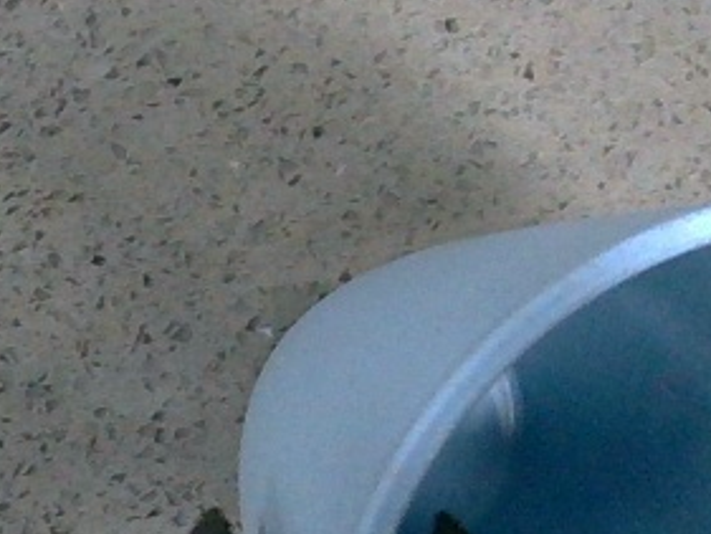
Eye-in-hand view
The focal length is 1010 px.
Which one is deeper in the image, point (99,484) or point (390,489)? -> That's point (99,484).
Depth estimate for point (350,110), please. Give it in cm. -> It's 18.8 centimetres away.
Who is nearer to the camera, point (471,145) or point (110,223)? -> Closer: point (110,223)
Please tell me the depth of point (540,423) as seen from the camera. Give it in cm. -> It's 17.9 centimetres away.
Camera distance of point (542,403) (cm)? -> It's roughly 17.8 centimetres from the lens.
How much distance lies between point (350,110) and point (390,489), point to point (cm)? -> Around 12.5 centimetres, point to point.
